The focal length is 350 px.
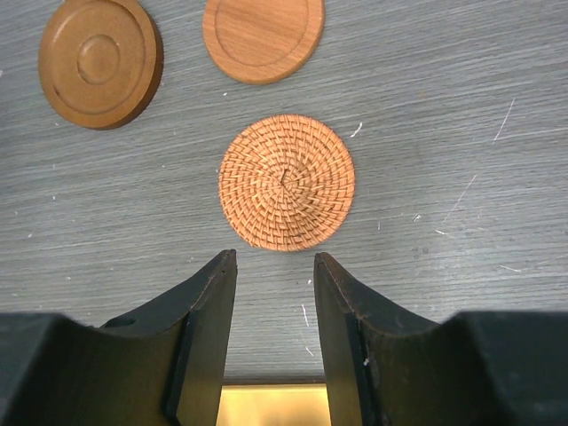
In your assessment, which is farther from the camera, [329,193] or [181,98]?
[181,98]

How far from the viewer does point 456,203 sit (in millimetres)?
229

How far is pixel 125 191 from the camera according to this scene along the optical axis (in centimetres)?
28.3

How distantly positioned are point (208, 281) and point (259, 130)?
167mm

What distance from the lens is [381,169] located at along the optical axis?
239mm

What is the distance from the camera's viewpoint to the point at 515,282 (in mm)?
223

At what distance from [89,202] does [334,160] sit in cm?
20.6

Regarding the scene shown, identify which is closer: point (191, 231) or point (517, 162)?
point (517, 162)

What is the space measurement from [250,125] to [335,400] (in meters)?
0.206

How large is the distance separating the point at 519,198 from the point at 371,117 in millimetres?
108

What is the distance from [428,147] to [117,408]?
0.761 ft

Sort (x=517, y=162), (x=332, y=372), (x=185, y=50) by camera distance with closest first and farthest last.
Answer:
(x=332, y=372) < (x=517, y=162) < (x=185, y=50)

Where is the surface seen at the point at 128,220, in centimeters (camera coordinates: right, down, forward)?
(-12.3, 0.3, 28.3)

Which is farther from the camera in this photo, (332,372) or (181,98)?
(181,98)

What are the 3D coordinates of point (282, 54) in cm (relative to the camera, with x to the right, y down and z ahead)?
(0.2, -11.5, 24.5)

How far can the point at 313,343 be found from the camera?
25.2cm

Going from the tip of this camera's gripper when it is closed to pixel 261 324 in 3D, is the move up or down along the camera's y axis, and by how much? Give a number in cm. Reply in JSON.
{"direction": "down", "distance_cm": 6.3}

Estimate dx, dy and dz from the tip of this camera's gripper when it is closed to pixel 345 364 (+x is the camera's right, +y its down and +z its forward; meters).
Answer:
(0.017, 0.014, -0.073)

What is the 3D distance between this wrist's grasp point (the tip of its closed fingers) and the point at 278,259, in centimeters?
10.8

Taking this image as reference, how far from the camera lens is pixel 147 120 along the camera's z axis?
277 millimetres

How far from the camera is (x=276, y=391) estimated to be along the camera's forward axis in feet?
0.818

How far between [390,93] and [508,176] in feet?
0.305

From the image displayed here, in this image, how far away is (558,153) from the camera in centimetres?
21.5

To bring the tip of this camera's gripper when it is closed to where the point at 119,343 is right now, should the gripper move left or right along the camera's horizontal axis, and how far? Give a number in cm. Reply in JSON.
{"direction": "left", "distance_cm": 1.9}

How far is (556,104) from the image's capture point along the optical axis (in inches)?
8.45

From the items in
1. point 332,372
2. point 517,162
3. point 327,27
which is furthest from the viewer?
point 327,27

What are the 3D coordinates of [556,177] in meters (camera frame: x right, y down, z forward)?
(0.173, -0.025, 0.216)
